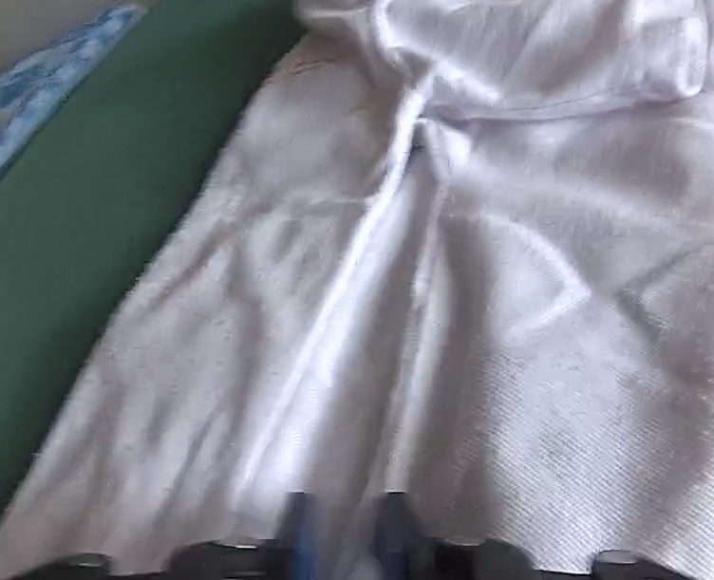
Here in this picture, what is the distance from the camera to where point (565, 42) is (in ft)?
0.740

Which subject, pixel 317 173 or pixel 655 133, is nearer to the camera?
pixel 655 133

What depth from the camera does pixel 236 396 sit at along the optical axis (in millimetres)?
175

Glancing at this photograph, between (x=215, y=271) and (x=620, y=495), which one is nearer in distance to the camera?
(x=620, y=495)

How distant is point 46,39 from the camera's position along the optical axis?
3.060 ft

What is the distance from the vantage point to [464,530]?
0.129 m

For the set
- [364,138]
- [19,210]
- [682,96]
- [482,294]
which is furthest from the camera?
[19,210]

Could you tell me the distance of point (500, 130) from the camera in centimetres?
22.9

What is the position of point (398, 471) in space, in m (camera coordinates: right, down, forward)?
(0.009, 0.038, 0.146)

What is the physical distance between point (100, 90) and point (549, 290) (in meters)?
0.484

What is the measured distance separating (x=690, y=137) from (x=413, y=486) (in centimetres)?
13.1

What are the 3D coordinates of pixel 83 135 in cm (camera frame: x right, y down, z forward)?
(-20.5, -11.9, 49.3)

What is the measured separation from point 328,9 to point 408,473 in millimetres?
239

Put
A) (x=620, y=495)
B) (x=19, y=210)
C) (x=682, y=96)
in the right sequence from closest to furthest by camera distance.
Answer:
(x=620, y=495)
(x=682, y=96)
(x=19, y=210)

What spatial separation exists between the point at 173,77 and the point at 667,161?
37.5cm

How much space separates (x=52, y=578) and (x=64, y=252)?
1.094 feet

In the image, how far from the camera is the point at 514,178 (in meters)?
0.211

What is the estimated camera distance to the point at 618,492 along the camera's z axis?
12.4 centimetres

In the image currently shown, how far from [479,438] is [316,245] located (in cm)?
9.8

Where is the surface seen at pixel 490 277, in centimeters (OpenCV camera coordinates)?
(3.4, -0.3, 17.5)

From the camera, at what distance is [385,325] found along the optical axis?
0.581 ft

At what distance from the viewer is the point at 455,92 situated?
237mm

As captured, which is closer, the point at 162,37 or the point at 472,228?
the point at 472,228
